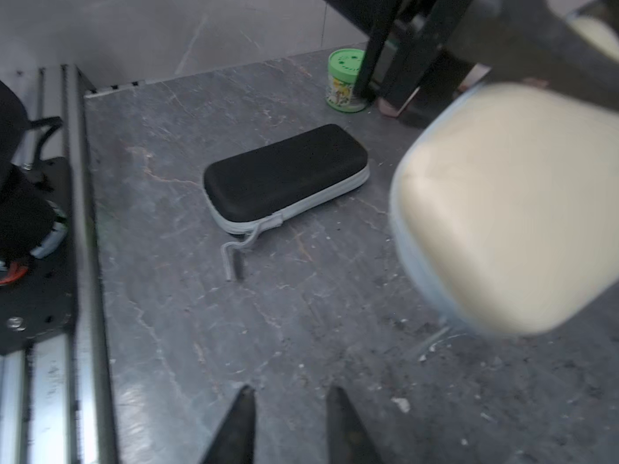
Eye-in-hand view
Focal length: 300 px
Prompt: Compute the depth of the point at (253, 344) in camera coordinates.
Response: around 23.6 centimeters

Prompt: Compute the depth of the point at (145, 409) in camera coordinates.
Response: around 20.3 centimeters

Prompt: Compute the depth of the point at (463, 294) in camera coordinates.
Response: around 9.9 centimeters

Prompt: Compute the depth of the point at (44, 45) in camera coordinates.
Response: around 40.5 centimeters

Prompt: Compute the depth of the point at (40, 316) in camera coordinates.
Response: around 21.5 centimeters

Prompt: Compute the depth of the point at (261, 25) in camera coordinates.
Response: around 52.1 centimeters

